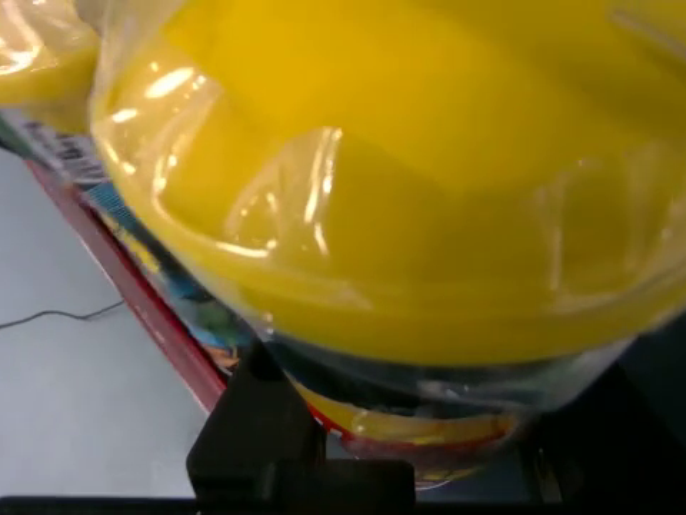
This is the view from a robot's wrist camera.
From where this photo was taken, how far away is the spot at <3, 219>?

Somewhere near 1.70 m.

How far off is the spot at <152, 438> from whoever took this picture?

The camera is 1.25 m from the spot at <152, 438>.

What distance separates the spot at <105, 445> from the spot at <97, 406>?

0.11 m

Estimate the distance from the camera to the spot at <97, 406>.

The camera is 1.33 m from the spot at <97, 406>.

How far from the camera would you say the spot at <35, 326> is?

1.49 m or so.

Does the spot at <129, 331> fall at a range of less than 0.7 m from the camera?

no

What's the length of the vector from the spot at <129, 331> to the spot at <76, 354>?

I get 0.17 m.

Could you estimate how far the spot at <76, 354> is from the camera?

The camera is 1.43 m from the spot at <76, 354>.

